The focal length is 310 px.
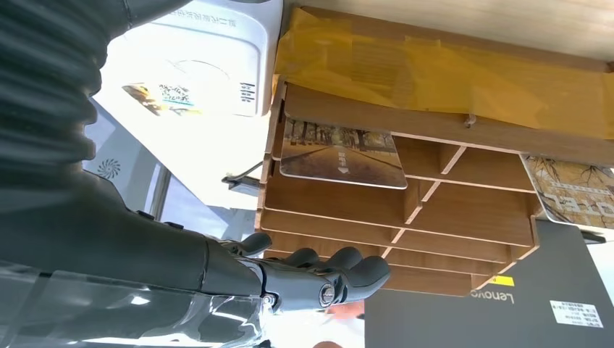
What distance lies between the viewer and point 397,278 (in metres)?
0.272

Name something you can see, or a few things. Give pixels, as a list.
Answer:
- printed card [163,98]

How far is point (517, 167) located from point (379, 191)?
0.085 m

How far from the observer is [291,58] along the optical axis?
16.4 cm

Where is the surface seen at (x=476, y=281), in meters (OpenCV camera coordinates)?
(0.150, 0.091, 0.273)

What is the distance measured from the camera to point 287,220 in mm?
233

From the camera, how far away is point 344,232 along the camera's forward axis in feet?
0.763

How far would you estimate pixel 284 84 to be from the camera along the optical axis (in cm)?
16.4

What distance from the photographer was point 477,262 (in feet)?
0.852

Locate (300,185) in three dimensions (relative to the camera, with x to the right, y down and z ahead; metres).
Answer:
(-0.004, 0.005, 0.221)

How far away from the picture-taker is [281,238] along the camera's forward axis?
0.821ft

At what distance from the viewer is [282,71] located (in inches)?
6.41
